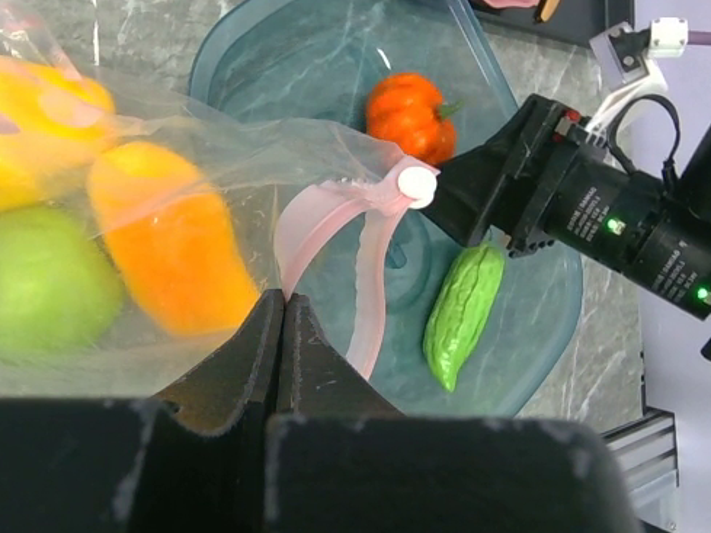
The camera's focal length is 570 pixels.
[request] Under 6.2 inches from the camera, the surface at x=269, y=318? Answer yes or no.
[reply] yes
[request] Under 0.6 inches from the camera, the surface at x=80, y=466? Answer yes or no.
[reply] no
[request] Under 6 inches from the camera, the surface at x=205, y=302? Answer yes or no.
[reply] no
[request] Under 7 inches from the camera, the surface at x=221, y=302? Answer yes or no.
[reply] no
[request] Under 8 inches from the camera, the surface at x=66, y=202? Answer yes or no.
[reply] no
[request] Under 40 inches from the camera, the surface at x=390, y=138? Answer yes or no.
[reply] yes
